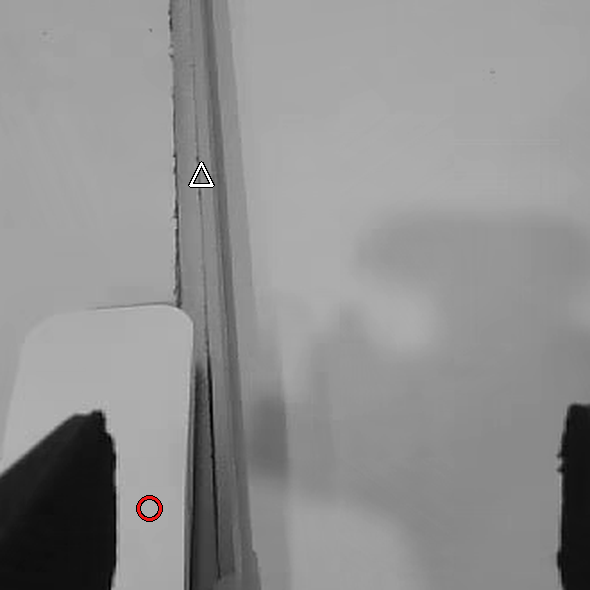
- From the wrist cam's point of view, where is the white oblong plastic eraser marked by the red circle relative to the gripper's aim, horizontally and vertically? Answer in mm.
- Left by 55 mm / down by 101 mm
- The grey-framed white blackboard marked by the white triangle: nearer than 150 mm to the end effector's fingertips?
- No
